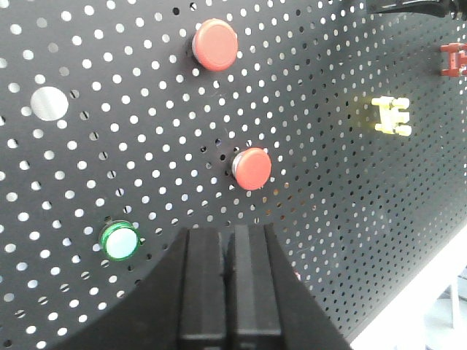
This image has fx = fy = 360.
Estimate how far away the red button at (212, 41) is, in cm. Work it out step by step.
Physical size ≈ 3.7 cm
Endpoints: (199, 29), (233, 62)
Size in pixels = √((233 − 199)² + (62 − 29)²) = 47 px
Distance from the camera = focal length × physical size / size in pixels = 360 × 3.7 / 47 = 28.3 cm
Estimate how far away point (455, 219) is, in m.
0.62
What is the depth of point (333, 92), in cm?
39.0
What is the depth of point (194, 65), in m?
0.29
